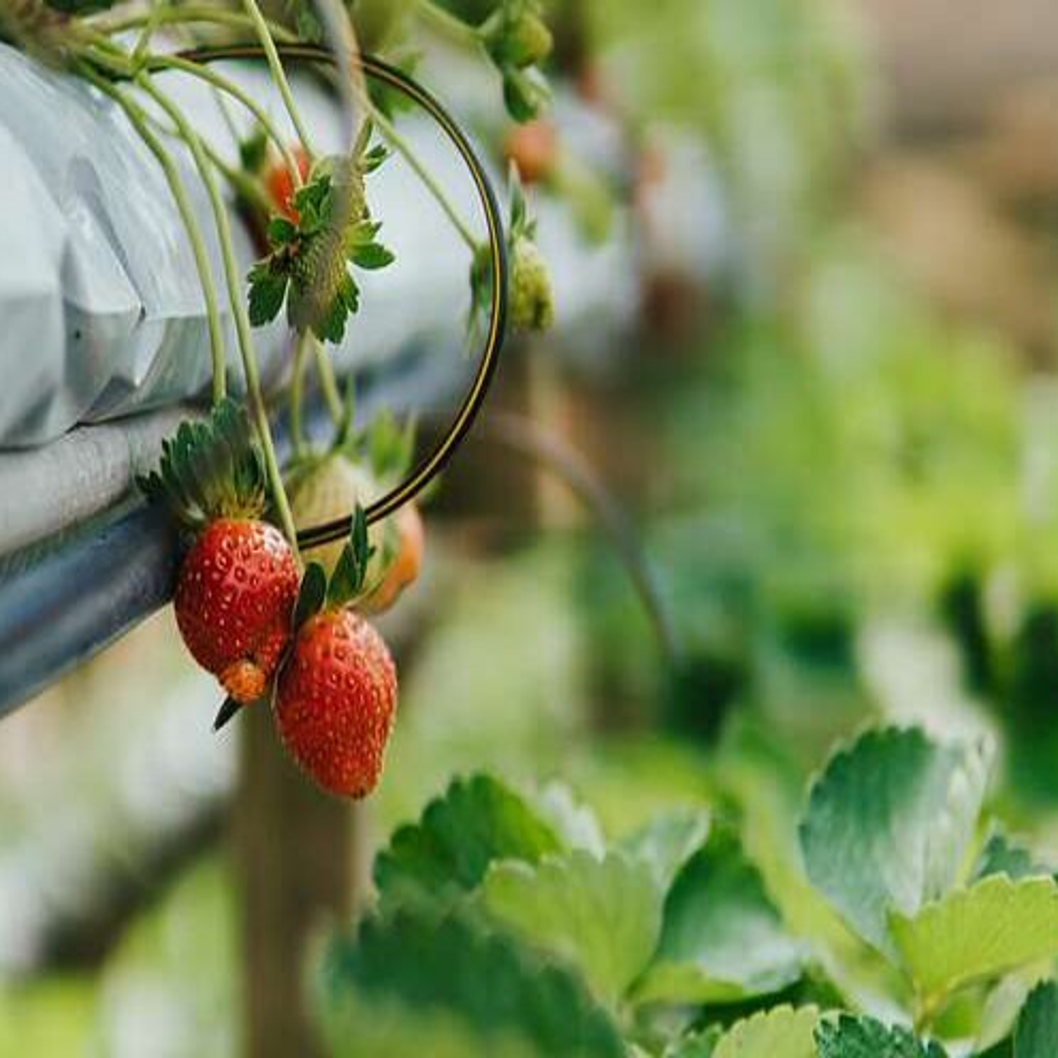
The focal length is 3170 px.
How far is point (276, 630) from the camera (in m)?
0.56
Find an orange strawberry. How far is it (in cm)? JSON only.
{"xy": [399, 562], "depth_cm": 68.5}
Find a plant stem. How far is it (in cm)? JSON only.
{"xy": [235, 297], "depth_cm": 56.0}
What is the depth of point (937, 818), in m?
0.66
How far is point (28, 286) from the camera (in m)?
0.48
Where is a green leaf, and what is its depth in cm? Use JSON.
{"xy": [892, 826], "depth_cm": 66.2}
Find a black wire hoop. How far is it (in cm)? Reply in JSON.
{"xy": [493, 252], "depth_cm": 58.6}
